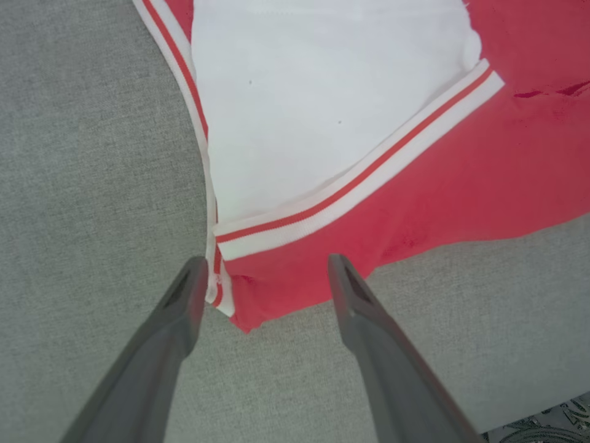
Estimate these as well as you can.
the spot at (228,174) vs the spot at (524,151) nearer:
The spot at (228,174)
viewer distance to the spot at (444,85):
0.165 m
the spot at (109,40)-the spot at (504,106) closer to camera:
The spot at (109,40)
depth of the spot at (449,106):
0.165 m
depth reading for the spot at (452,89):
0.165 m
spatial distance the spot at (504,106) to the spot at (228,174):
0.157 m
